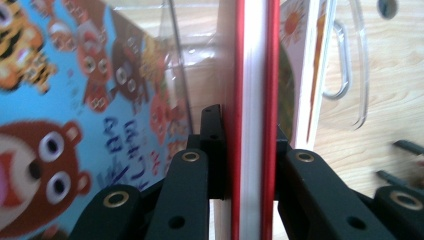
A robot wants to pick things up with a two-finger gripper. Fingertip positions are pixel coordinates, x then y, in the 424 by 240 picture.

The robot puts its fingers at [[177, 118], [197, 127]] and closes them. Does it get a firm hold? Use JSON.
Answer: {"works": false, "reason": "blocked"}

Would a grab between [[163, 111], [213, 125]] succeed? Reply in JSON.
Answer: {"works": false, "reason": "blocked"}

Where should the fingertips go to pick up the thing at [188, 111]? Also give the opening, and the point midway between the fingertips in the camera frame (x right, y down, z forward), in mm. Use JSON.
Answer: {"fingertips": [[184, 101], [192, 136]], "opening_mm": 49, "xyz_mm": [-31, -2, 293]}

